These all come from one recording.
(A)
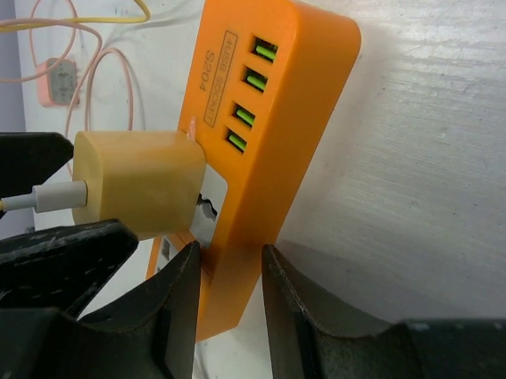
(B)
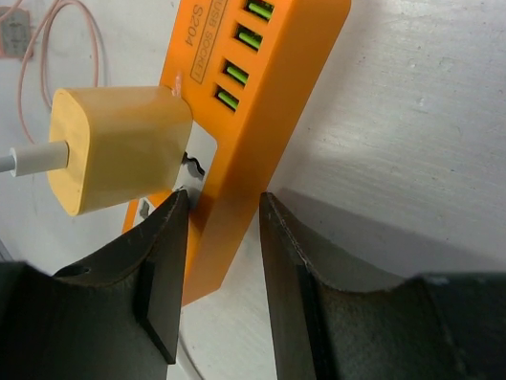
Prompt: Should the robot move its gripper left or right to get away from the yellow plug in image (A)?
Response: Right

